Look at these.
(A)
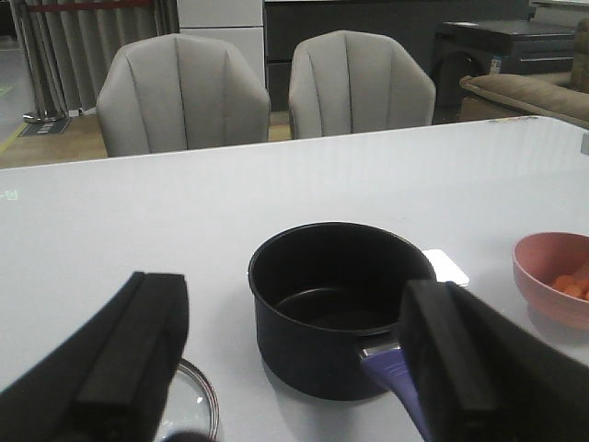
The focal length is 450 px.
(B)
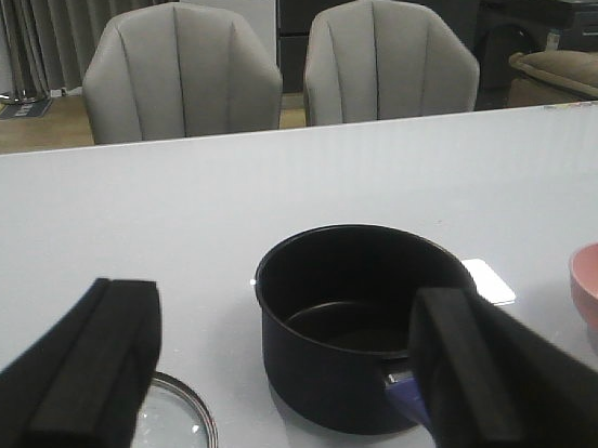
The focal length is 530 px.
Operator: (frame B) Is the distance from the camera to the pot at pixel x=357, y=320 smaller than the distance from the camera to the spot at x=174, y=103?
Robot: yep
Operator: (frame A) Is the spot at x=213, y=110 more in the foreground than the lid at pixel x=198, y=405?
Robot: nope
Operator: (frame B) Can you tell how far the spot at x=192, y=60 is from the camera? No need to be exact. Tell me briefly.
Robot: The depth is 53 inches.
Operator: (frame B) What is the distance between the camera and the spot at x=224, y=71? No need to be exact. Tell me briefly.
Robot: Somewhere near 53 inches.
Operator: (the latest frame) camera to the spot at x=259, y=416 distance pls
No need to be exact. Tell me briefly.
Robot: Somewhere near 16 inches.
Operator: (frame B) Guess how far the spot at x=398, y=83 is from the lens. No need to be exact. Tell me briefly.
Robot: Its depth is about 57 inches.
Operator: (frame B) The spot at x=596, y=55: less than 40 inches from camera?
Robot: nope
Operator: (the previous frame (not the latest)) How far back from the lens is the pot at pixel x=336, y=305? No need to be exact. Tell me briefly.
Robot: Estimated at 19 inches.
